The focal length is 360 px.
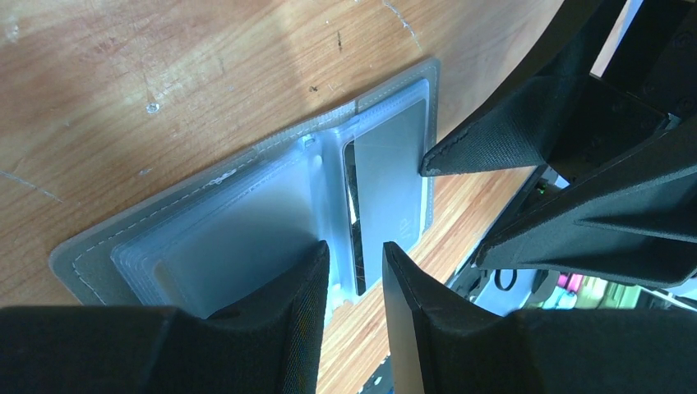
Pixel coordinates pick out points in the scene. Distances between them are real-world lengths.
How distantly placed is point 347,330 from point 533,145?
0.482ft

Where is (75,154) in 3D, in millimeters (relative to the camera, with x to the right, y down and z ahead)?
(-62, -10, 78)

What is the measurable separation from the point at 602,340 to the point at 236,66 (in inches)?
3.91

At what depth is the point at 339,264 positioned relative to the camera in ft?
0.529

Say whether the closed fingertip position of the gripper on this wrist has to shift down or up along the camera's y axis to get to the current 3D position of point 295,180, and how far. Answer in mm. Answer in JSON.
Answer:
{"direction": "up", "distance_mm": 26}

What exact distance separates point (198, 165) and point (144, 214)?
1.9 cm

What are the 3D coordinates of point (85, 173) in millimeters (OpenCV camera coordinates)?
(-62, -6, 81)

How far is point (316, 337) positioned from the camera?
0.375ft

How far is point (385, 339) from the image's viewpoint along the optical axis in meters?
0.266

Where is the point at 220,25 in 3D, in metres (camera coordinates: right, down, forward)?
(-0.035, -0.045, 0.090)

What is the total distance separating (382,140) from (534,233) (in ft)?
0.223

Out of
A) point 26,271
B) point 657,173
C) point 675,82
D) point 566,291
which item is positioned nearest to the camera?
point 26,271

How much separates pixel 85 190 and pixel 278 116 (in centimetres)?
5.6

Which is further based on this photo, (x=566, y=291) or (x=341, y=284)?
(x=566, y=291)

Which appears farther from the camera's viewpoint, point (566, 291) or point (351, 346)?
point (566, 291)

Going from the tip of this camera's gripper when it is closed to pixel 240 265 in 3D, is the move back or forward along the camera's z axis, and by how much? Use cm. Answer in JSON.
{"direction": "back", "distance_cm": 3.4}

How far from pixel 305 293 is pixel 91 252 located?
2.07 inches

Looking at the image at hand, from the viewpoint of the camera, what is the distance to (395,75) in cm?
14.9

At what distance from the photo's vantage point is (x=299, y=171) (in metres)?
0.123

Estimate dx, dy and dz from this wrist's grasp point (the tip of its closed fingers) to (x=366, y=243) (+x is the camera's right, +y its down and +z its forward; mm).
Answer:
(6, 1, 16)

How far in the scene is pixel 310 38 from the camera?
11.2cm

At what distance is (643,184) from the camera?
110 millimetres

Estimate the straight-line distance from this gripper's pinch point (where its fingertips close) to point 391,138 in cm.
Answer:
4.8

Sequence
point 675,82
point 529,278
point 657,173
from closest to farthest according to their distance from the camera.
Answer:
point 657,173 < point 675,82 < point 529,278

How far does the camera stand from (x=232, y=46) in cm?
9.5

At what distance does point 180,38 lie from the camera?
0.085 metres

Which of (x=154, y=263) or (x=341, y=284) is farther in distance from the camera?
(x=341, y=284)
